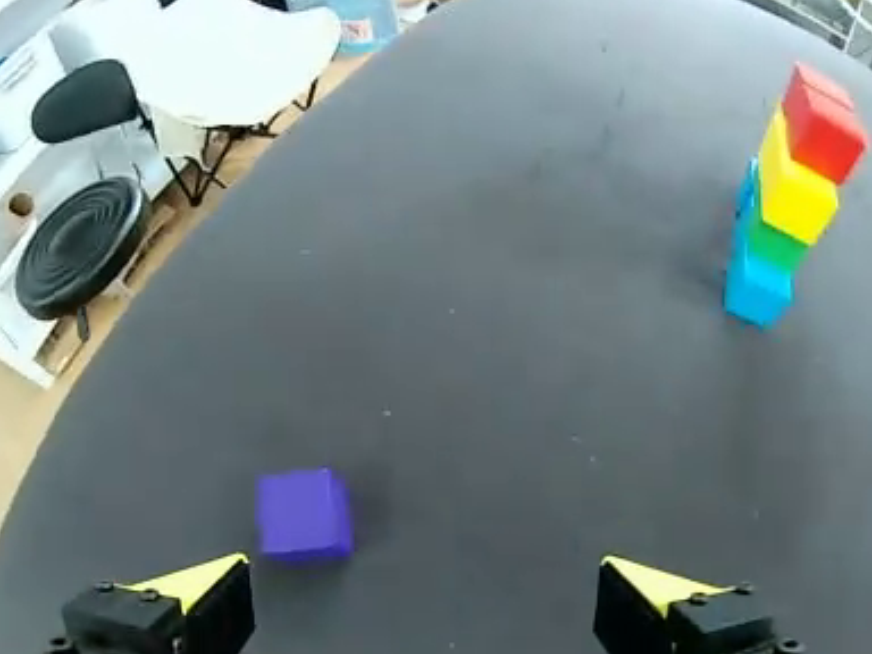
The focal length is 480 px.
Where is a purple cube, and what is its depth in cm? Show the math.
Pixel: (303, 514)
Opposite edges: (300, 471), (306, 560)
Apparent span = √((306 - 300)² + (560 - 471)²) = 89 px
Physical span ≈ 3.5 cm
Distance = focal length × physical span / apparent span = 480 × 3.5 / 89 = 18.9 cm
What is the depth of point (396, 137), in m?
0.298
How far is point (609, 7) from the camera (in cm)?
38.5
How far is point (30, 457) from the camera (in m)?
1.090
